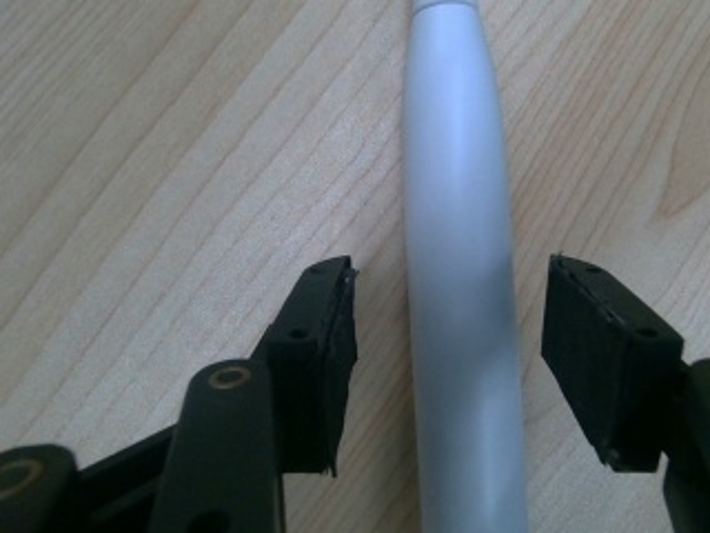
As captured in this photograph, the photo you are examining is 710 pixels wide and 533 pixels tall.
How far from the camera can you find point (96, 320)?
0.129 metres

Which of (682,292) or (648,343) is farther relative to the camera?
(682,292)

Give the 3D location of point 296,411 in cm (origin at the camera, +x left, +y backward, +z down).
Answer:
(0.8, -7.2, 2.1)

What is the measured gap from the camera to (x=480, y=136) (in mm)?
108

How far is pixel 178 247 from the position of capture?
0.420 feet

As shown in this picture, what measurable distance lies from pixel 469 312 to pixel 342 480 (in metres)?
0.058

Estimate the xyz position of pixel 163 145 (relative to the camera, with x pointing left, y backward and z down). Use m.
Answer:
(0.049, -0.128, -0.031)

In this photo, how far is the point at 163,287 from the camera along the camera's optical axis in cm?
12.8

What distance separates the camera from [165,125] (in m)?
0.128

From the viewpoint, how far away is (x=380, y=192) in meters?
0.126

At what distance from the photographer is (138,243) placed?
0.128 m

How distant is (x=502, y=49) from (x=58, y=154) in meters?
0.118

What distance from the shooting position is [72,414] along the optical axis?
0.130m

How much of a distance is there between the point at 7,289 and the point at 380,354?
0.096 meters

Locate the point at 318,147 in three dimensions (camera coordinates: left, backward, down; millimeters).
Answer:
(9, -126, -31)

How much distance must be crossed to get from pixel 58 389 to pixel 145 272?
0.122 feet

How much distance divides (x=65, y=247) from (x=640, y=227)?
0.492ft

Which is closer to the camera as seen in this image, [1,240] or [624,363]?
[624,363]

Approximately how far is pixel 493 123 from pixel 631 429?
2.81 inches

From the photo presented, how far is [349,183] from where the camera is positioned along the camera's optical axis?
0.413 feet

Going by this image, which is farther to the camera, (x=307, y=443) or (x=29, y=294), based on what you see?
(x=29, y=294)
